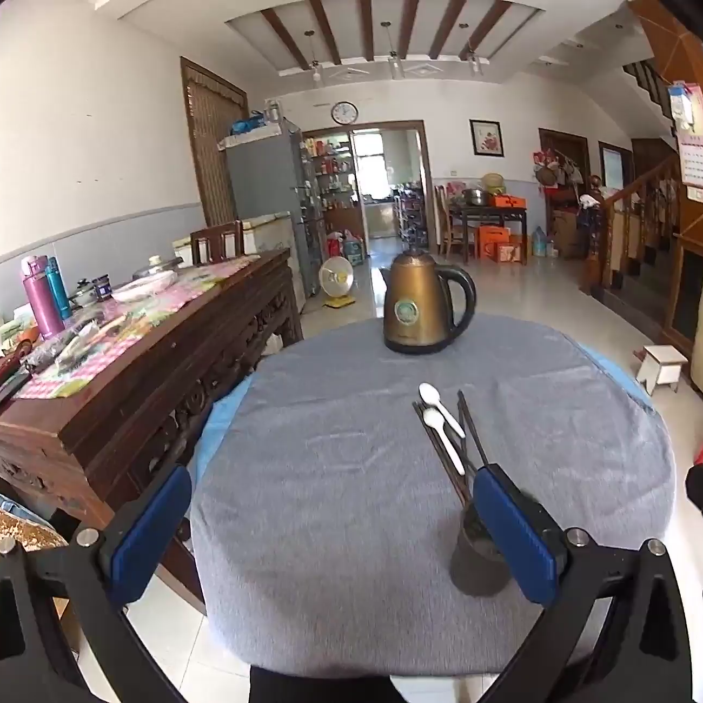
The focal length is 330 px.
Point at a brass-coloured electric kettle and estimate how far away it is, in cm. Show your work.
Position in the image: (418, 311)
Endpoints: (427, 253), (431, 352)
Span in the image = √((431 − 427)² + (352 − 253)²) = 99 px
Actual span ≈ 21.5 cm
Distance from the camera = focal length × actual span / span in the image = 330 × 21.5 / 99 = 71.7 cm
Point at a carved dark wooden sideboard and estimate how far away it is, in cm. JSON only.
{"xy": [88, 450], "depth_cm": 32.0}
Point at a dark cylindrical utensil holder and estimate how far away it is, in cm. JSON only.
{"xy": [479, 569], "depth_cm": 23.6}
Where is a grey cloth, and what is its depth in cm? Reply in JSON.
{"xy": [325, 509], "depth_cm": 40.1}
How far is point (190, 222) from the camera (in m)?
2.186
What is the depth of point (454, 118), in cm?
343.1
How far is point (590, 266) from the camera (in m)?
2.456
